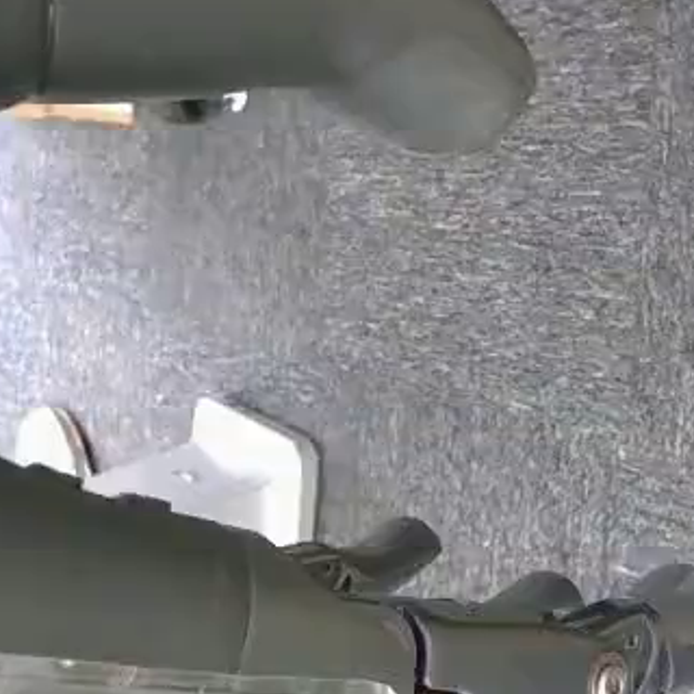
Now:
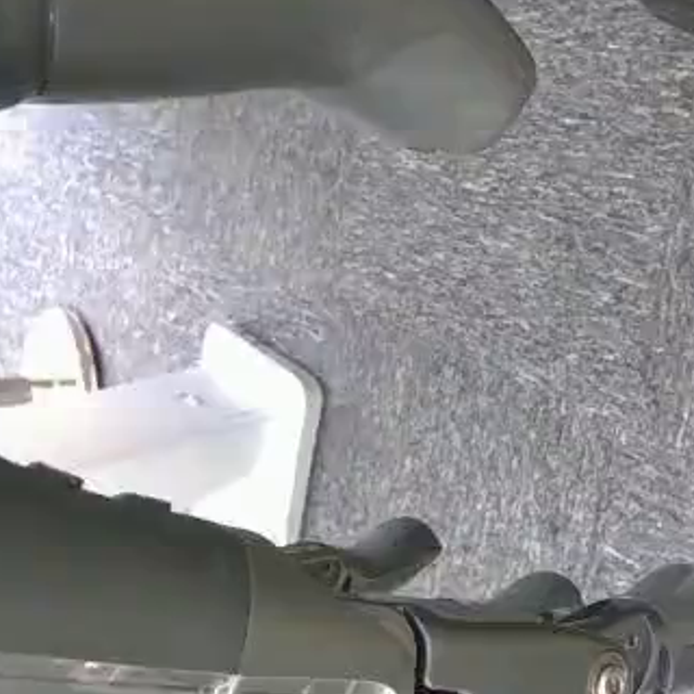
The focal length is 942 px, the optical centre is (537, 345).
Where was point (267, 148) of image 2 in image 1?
[238, 218]
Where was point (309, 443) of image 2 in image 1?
[308, 504]
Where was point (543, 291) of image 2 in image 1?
[525, 319]
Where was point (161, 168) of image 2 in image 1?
[135, 253]
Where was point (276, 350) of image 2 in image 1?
[267, 416]
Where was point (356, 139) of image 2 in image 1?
[326, 196]
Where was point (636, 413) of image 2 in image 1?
[631, 426]
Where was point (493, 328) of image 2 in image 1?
[480, 363]
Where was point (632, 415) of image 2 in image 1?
[627, 429]
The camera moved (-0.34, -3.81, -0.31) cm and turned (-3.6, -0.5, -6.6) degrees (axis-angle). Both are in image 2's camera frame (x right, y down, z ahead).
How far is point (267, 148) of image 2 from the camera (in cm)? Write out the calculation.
Match in image 1: (238, 218)
Lens distortion: small
Corrected for the turn = (238, 218) rotated by (3.6, 0.5, 6.6) degrees = (264, 124)
Disparity in y = 124 - 148 = -24 px
Pixels from centre = 124 - 345 = -221 px
Depth = (focal length · move down - pixels from centre · move ahead) / disparity = (942 · (-3.81) - (-221) · (-0.31)) / (-24) = (-3589.02 - 68.51) / (-24) = -3657.53 / (-24) = 152.4 cm
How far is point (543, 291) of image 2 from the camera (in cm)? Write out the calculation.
Match in image 1: (525, 319)
Lens distortion: small
Corrected for the turn = (525, 319) rotated by (3.6, 0.5, 6.6) degrees = (540, 259)
Disparity in y = 259 - 291 = -32 px
Pixels from centre = 259 - 345 = -86 px
Depth = (focal length · move down - pixels from centre · move ahead) / disparity = (942 · (-3.81) - (-86) · (-0.31)) / (-32) = (-3589.02 - 26.66) / (-32) = -3615.68 / (-32) = 113.0 cm
